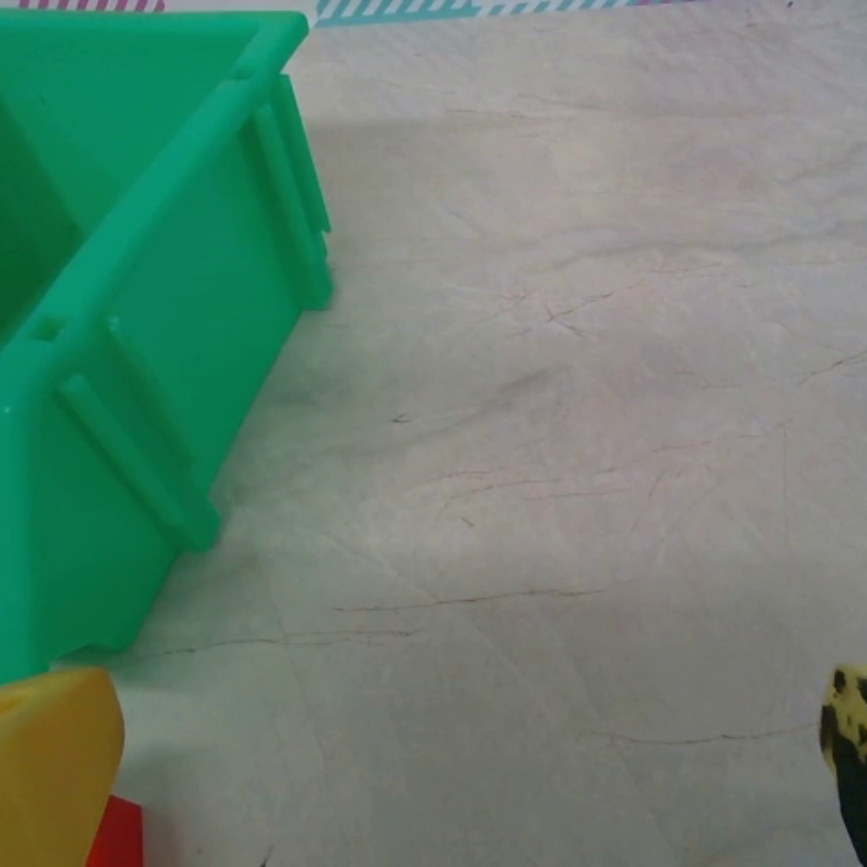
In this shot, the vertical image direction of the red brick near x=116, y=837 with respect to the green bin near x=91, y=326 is down.
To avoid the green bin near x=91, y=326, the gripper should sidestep right.
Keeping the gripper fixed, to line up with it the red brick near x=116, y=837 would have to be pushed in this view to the right.
